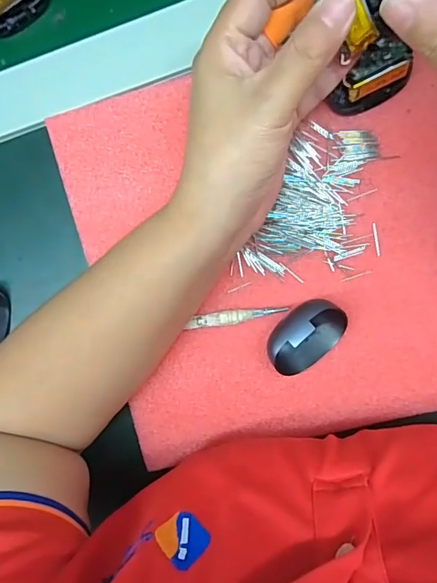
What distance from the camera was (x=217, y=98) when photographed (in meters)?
0.24

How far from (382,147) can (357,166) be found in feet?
0.07

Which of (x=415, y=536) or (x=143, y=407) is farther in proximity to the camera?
(x=143, y=407)

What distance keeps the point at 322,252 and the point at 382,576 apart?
19.8cm

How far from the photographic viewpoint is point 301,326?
11.64 inches

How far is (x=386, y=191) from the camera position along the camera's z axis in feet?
1.02

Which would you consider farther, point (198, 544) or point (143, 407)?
point (143, 407)

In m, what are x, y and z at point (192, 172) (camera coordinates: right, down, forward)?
(-0.013, -0.061, 0.246)

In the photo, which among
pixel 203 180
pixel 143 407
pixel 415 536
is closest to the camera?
pixel 415 536

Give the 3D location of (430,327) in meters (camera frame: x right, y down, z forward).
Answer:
(0.148, 0.026, 0.315)

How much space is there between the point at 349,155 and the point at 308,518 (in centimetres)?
22.6

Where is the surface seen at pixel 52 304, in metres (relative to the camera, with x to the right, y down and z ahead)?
(-0.098, 0.009, 0.275)

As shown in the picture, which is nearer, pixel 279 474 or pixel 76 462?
pixel 279 474

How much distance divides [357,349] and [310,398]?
0.161 ft

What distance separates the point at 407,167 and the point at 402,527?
0.727ft

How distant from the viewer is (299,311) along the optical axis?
0.30m

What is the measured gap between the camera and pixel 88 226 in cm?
32.9

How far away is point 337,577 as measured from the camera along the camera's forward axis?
0.19m

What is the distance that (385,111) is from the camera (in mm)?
310

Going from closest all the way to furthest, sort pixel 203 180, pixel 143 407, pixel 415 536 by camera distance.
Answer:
pixel 415 536 < pixel 203 180 < pixel 143 407

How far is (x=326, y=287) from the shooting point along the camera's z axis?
318mm

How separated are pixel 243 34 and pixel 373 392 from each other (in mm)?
236

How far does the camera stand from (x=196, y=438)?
335mm
